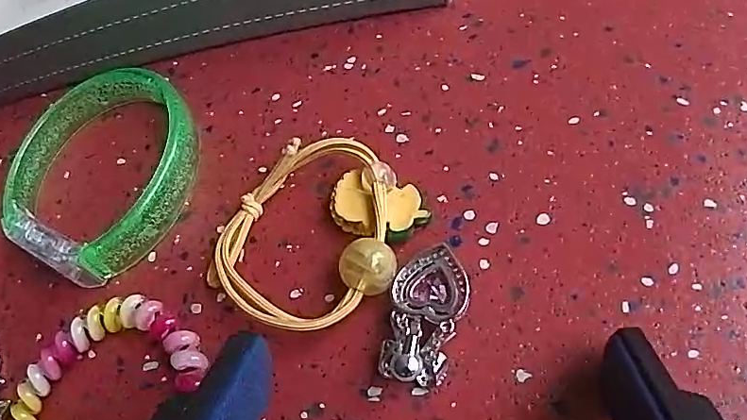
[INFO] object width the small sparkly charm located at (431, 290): 14 mm
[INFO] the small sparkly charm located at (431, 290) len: 33 mm
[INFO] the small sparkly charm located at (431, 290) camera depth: 131 mm
